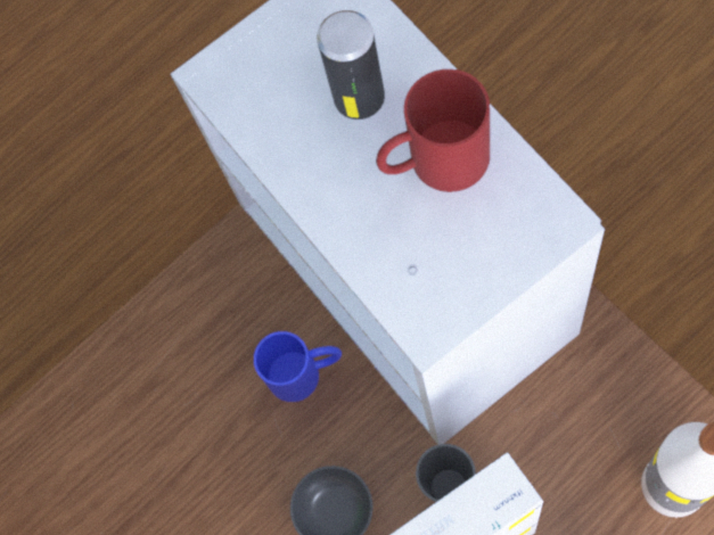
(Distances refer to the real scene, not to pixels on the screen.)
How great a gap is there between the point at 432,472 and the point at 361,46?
57.8cm

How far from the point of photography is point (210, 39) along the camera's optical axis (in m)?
2.674

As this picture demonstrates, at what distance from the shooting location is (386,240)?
120.2 centimetres

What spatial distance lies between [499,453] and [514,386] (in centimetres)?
8.6

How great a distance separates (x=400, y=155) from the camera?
1230mm

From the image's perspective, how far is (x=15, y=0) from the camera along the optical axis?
9.059 feet

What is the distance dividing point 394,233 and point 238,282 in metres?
0.452

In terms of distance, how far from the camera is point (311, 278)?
1.581m

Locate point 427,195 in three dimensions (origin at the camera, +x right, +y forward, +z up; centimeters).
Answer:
(7.0, 121.3, 7.2)

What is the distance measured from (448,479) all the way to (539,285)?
1.301 feet

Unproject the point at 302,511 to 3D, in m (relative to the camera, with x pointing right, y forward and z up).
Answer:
(-0.067, 1.493, -0.298)

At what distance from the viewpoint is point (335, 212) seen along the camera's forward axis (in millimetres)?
1217

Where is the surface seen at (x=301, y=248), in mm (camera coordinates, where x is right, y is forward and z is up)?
(-64, 1402, 22)

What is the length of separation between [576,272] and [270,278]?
19.24 inches

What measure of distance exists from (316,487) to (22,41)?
1606 mm

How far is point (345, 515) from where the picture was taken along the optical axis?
4.899 ft

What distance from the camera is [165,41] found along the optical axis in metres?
2.685

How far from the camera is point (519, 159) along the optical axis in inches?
47.80
